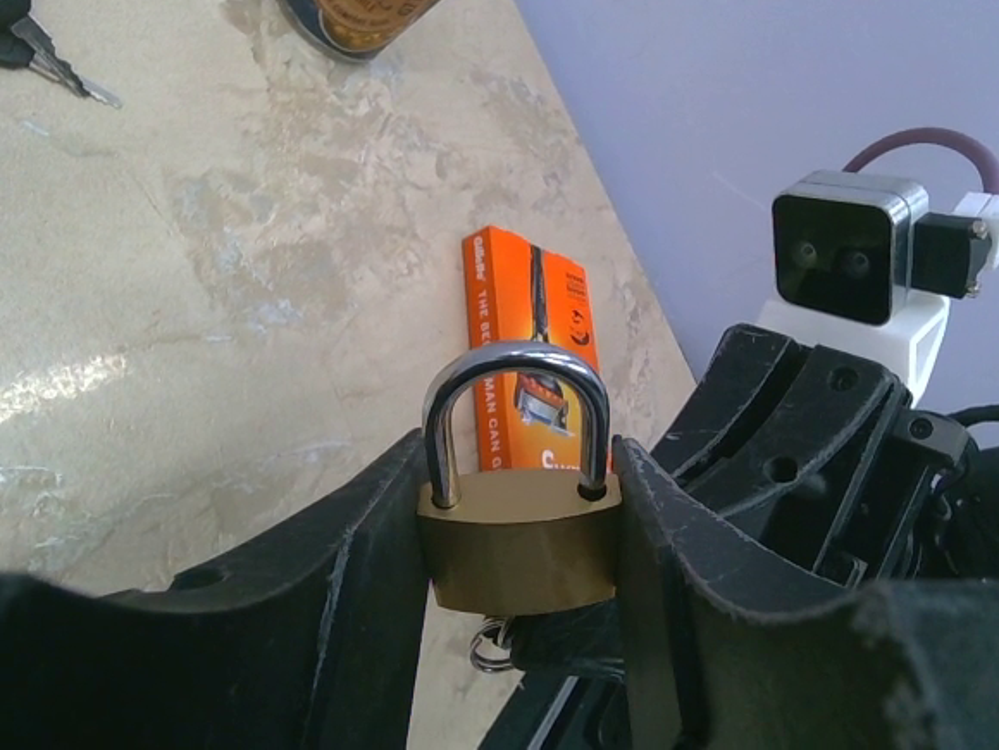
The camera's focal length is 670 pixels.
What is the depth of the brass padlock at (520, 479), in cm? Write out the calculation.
Real size: about 4.8 cm
Edges: (520, 342), (520, 614)
Apparent size = 614 - 342 = 272 px
Distance from the camera = focal length * real size / apparent size = 670 * 4.8 / 272 = 11.8 cm
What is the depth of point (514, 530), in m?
0.114
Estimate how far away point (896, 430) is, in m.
0.188
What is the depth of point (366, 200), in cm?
37.3
